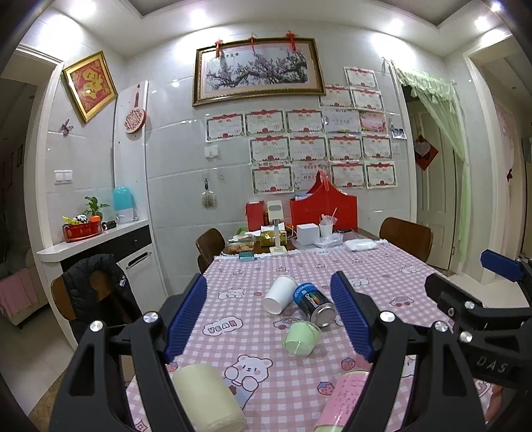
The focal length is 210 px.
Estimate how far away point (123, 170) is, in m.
1.339
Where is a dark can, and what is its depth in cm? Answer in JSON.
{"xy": [314, 305], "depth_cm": 39.1}
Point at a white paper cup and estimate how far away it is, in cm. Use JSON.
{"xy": [278, 294], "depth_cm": 47.1}
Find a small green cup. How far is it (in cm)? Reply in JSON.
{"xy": [301, 338], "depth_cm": 31.1}
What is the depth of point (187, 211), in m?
1.423
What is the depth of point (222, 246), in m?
1.180
